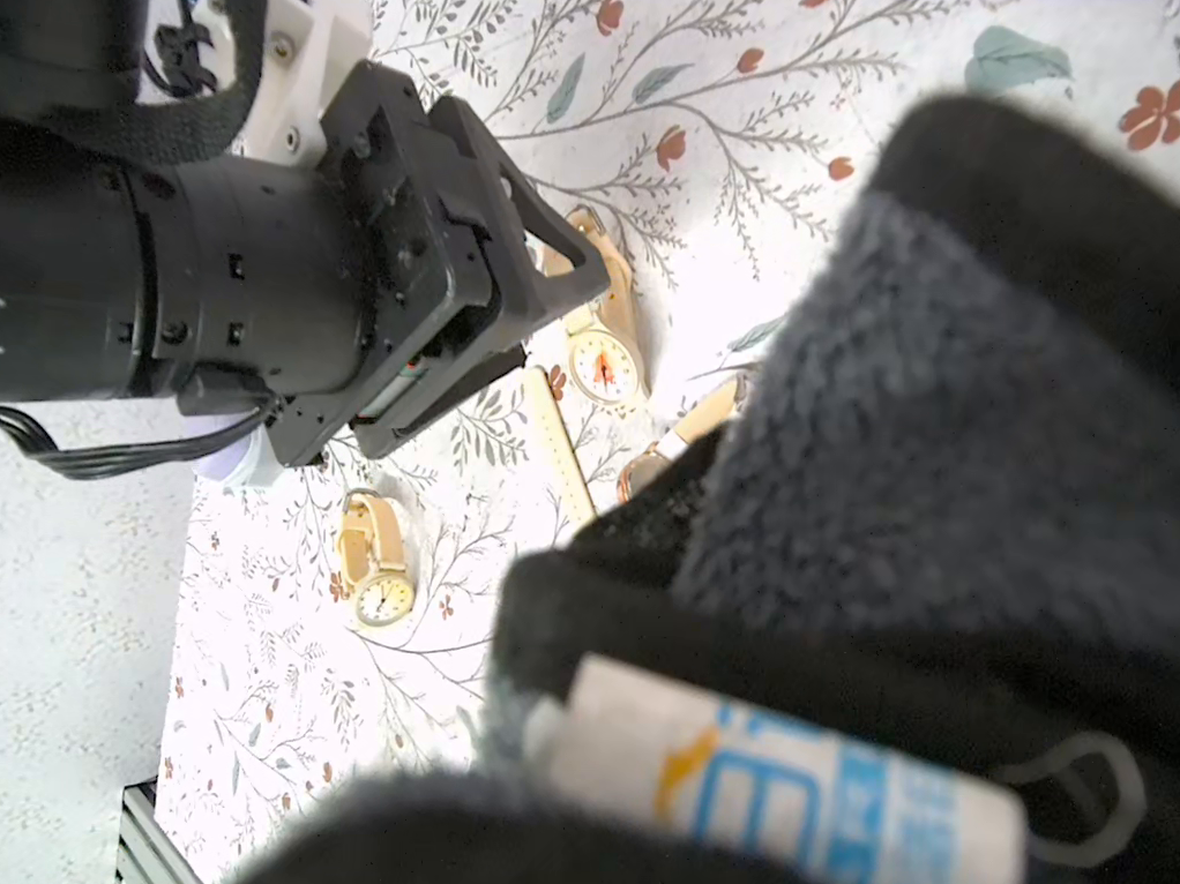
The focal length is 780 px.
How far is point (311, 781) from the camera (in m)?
0.485
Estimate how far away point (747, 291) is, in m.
0.289
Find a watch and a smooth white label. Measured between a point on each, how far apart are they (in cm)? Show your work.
Watch: at (368, 540), depth ≈ 44.0 cm
Smooth white label: at (669, 756), depth ≈ 5.9 cm
Gap across the image ≈ 16.9 cm
Depth gap = 44.0 - 5.9 = 38.1 cm
Straight-line distance = √(gap across the image² + depth gap²) = √(16.9² + 38.1²) = 41.7 cm
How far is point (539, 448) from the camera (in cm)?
36.4
